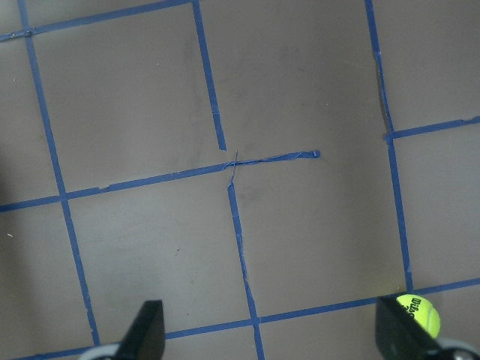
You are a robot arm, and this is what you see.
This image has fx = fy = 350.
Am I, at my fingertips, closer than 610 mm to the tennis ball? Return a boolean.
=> true
